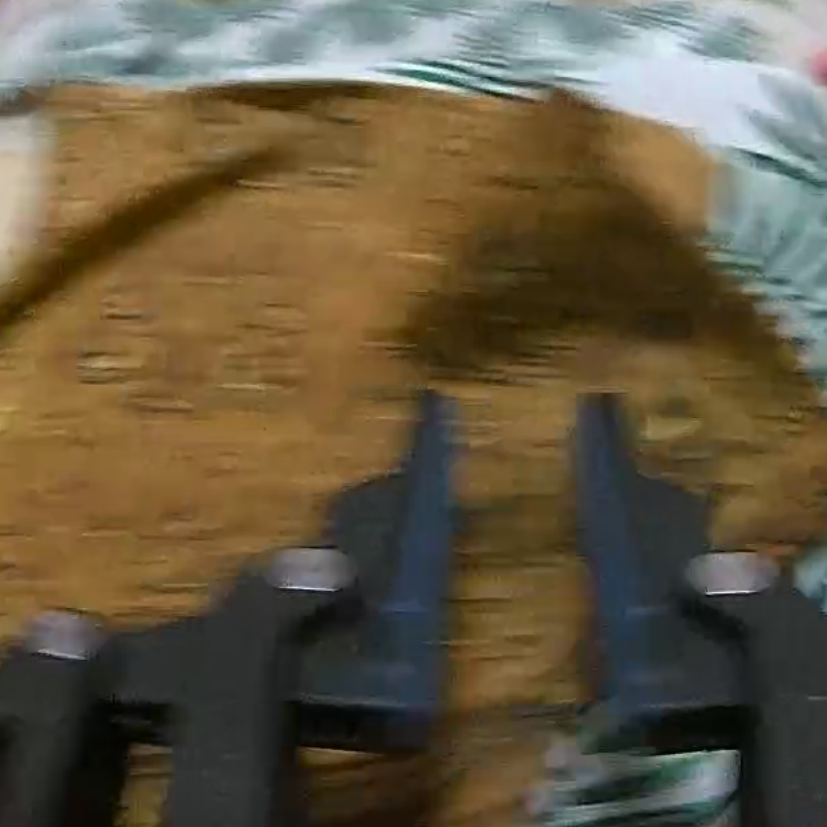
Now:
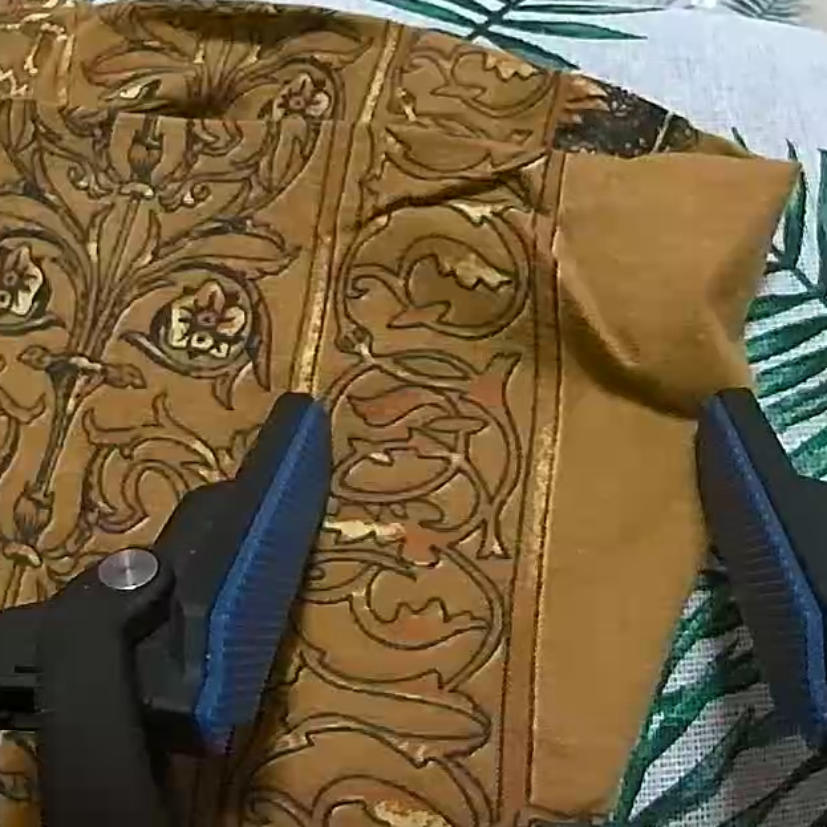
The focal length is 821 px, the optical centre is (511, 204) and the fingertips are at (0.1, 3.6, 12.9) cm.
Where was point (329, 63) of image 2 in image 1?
[374, 126]
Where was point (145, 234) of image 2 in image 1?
[223, 282]
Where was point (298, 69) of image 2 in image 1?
[349, 133]
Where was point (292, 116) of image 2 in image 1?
[348, 167]
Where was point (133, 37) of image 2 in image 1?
[201, 115]
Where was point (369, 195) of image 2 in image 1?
[423, 235]
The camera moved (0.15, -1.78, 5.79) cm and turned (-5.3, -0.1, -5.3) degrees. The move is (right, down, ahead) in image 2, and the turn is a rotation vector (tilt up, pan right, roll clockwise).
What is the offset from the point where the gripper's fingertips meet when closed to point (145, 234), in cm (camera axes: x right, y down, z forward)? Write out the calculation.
Same point in image 1: (223, 282)
Lens distortion: too large to triangulate
Depth: about 14.4 cm
Right of the camera: about -6.9 cm
Down from the camera: about 0.6 cm
Offset = (right, down, depth) - fingertips = (-6.9, 0.6, 14.4) - (0.1, 3.6, 12.9) = (-7.0, -3.0, 1.5) cm
Between the fingers? no
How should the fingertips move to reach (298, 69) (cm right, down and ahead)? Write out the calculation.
Same point in image 1: (349, 133)
Lens distortion: too large to triangulate
Depth: about 16.8 cm
Right of the camera = (x - centre x) * depth / focal length = (298 - 511) * 16.8 / 821 = -4.4 cm
Down from the camera = (y - centre y) * depth / focal length = (69 - 204) * 16.8 / 821 = -2.8 cm
Offset = (right, down, depth) - fingertips = (-4.4, -2.8, 16.8) - (0.1, 3.6, 12.9) = (-4.5, -6.4, 3.9) cm
Between the fingers? no
